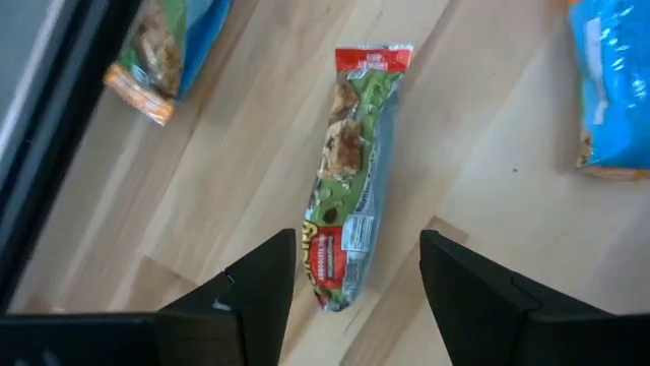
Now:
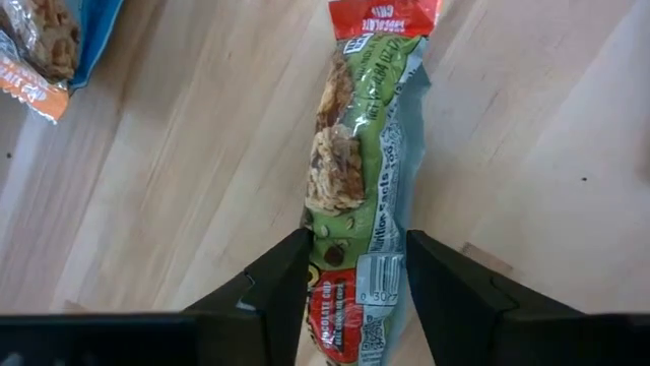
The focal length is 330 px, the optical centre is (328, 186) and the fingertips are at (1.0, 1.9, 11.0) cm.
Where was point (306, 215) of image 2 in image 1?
[317, 183]
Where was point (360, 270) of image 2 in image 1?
[346, 226]
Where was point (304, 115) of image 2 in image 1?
[318, 123]
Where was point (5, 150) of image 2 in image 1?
[117, 149]
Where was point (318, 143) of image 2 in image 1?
[332, 131]
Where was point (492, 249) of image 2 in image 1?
[452, 220]
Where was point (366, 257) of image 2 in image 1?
[351, 217]
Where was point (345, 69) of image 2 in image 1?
[350, 88]
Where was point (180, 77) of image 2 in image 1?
[239, 97]
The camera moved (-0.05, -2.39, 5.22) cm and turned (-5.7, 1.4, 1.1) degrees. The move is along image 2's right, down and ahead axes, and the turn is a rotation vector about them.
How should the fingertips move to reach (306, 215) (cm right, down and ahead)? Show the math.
In image 1: (317, 183)
Lens distortion: small
With the camera's turn undone = (317, 183) rotated by (5.7, -1.4, -1.1) degrees = (308, 150)
Parallax in y = 150 − 215 = -65 px
Pixels from centre = 150 − 186 = -36 px
Depth = (focal length × move down − pixels from centre × move ahead) ÷ parallax = (330 × (-2.39) − (-36) × 5.22) ÷ (-65) = (-788.7 − (-187.92)) ÷ (-65) = -600.78 ÷ (-65) = 9.2 cm
Right of the camera = (x − centre x) × depth ÷ focal length = (306 − 328) × 9.2 ÷ 330 = -0.6 cm
Down from the camera = (y − centre y) × depth ÷ focal length = (215 − 186) × 9.2 ÷ 330 = 0.8 cm
From the fingertips = (right, down, depth) − fingertips = (-0.6, 0.8, 9.2) − (1.0, 1.9, 11.0) = (-1.6, -1.1, -1.8) cm
Is that point where the fingertips would close? maybe
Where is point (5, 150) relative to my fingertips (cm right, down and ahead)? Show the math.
In image 1: (117, 149)
Lens distortion: small
With the camera's turn undone = (117, 149) rotated by (5.7, -1.4, -1.1) degrees = (101, 119)
Parallax in x = 101 − 5 = 96 px
Pixels from centre = 101 − 328 = -227 px
Depth = (focal length × move right − pixels from centre × move ahead) ÷ parallax = (330 × (-0.05) − (-227) × 5.22) ÷ 96 = (-16.5 − (-1184.94)) ÷ 96 = 1168.44 ÷ 96 = 12.2 cm
Right of the camera ≈ -12.1 cm
Down from the camera ≈ -1.3 cm
From the fingertips = (right, down, depth) − fingertips = (-12.1, -1.3, 12.2) − (1.0, 1.9, 11.0) = (-13.1, -3.2, 1.2) cm
Is that point where the fingertips would close? no
